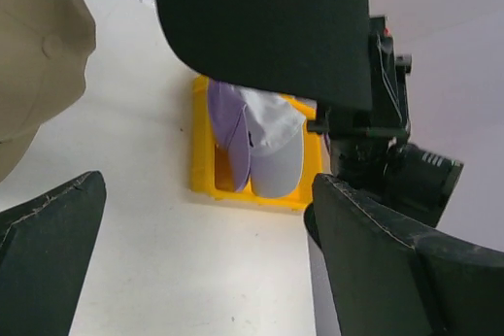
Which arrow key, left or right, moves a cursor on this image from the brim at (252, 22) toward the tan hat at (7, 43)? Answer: left
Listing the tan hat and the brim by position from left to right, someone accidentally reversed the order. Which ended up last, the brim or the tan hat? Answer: the tan hat
